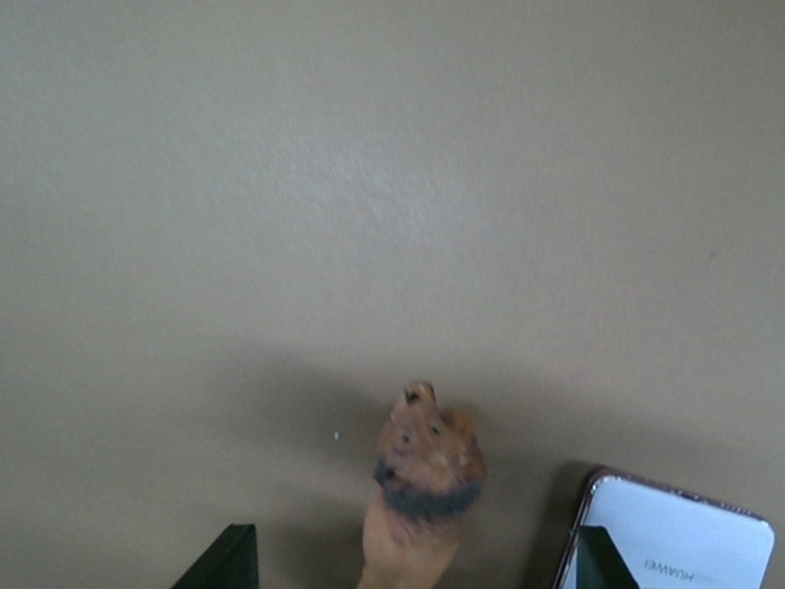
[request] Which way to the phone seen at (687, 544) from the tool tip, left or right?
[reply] right
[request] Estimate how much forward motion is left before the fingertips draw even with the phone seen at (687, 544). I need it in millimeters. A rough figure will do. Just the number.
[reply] 49
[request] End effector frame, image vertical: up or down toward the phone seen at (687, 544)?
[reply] down
